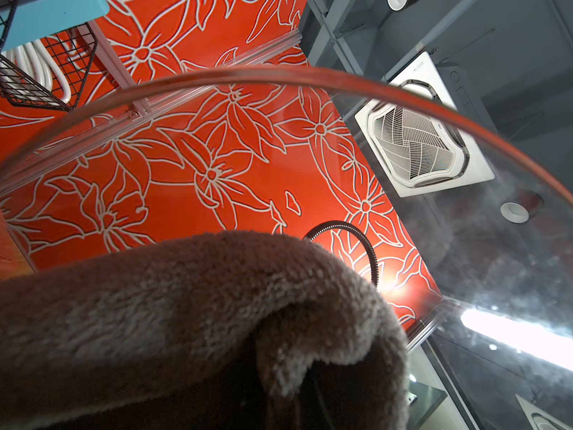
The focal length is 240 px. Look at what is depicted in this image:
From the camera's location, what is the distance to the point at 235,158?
740 mm

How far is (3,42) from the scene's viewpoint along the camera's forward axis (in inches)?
8.17

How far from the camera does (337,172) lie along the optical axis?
806 millimetres

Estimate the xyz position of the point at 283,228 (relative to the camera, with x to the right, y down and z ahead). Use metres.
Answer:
(-0.009, 0.037, 0.757)

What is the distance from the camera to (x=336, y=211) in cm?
79.6

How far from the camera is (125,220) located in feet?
2.175

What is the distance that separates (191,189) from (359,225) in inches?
21.34

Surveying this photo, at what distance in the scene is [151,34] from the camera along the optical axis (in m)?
0.487

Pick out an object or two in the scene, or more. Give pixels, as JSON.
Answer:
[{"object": "cloth", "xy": [157, 316]}]

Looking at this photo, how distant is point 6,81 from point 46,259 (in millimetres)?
542

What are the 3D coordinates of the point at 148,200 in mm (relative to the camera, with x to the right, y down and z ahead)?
(-396, -41, 679)

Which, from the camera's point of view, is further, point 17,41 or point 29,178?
point 29,178

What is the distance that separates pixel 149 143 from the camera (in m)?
0.687

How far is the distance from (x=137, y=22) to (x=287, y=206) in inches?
21.16

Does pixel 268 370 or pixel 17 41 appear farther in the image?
pixel 17 41

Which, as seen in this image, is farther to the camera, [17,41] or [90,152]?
[90,152]

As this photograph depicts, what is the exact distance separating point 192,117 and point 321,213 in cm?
48.8

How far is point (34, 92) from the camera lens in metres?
0.271
